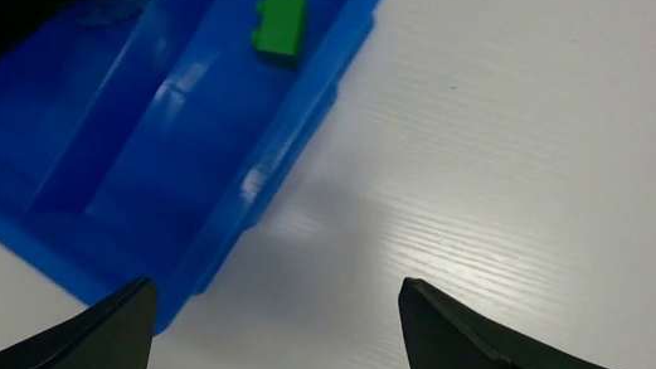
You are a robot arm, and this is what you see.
In the wrist camera image, does the blue tray located at (116, 150) need to be moved right or left to be at the green brick located at (278, 37)?
=> right
As seen in the frame, should the green brick located at (278, 37) be carried up or down to reach the blue tray located at (116, 150)?
=> down
